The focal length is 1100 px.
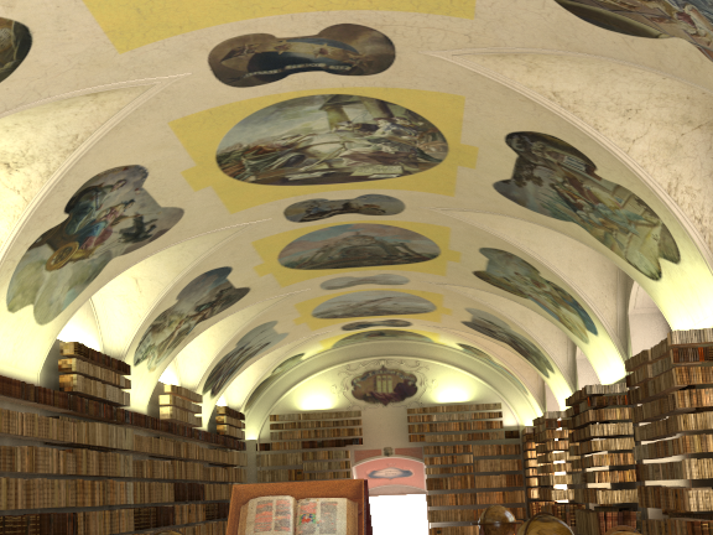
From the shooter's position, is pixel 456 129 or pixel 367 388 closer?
pixel 456 129

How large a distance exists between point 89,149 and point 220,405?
23.6 m

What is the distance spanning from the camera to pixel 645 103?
14.7m

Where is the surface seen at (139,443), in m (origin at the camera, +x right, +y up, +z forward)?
(-4.78, -3.88, 23.76)

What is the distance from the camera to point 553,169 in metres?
17.2

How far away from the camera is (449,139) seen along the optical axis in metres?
17.5

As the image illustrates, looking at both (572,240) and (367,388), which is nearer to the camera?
(572,240)

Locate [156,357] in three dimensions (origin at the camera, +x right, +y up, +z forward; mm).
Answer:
(-4821, -2163, 26143)

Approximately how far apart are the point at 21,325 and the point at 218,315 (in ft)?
33.3

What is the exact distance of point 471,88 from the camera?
15145 millimetres

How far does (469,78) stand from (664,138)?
8.95ft

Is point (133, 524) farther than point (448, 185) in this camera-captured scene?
Yes

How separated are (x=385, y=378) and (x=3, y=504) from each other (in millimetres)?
26144

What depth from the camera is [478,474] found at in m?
40.2

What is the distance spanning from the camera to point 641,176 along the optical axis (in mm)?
15400

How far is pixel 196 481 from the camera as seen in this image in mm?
32374

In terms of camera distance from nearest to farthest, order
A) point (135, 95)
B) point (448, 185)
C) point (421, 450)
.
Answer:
1. point (135, 95)
2. point (448, 185)
3. point (421, 450)

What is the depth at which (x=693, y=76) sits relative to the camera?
12011mm

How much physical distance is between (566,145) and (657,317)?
27.3ft

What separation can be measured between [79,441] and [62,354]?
1.63 m

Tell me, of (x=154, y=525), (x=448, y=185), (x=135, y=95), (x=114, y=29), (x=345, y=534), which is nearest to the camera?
(x=345, y=534)

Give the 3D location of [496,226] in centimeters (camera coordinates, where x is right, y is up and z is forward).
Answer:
(279, 82, 2225)

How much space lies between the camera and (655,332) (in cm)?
2307
